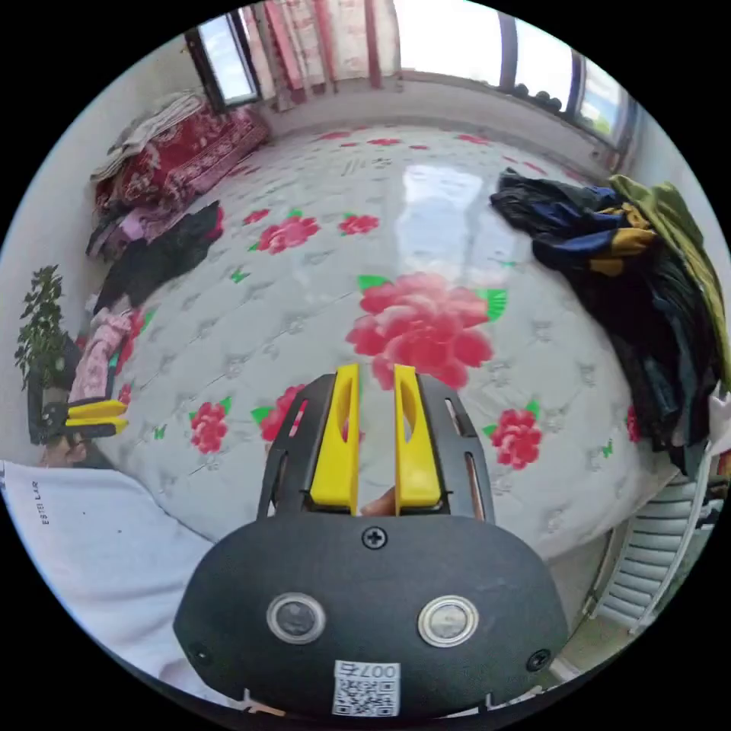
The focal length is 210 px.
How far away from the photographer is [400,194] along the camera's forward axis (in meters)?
0.417

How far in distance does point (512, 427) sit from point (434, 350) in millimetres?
147

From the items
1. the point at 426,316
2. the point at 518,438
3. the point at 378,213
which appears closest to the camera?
the point at 518,438

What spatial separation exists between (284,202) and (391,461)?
674mm

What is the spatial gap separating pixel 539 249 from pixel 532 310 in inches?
6.20

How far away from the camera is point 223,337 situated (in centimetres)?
31.1

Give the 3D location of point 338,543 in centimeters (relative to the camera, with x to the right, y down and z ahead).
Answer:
(-0.7, 4.1, 4.3)

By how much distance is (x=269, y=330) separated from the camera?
0.303 m

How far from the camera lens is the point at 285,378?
0.896ft

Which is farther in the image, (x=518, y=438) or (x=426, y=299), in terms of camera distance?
(x=426, y=299)

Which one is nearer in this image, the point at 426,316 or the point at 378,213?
the point at 426,316

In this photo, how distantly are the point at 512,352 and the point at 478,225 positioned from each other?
0.304 meters

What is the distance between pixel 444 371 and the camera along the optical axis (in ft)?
0.872

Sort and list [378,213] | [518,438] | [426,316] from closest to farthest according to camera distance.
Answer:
[518,438]
[426,316]
[378,213]

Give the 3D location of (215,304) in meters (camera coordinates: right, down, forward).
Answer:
(-0.297, -0.135, 0.342)

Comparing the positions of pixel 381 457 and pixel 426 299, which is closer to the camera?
pixel 381 457

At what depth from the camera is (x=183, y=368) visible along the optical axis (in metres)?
0.301

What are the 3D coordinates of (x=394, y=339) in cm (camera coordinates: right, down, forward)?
(3.6, -4.8, 28.5)

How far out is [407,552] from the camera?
4.0 cm

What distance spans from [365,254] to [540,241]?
0.368 m

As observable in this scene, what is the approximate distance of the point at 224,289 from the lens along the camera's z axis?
35.4 centimetres

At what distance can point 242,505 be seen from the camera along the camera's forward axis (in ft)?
0.728

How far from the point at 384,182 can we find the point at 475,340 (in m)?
0.523
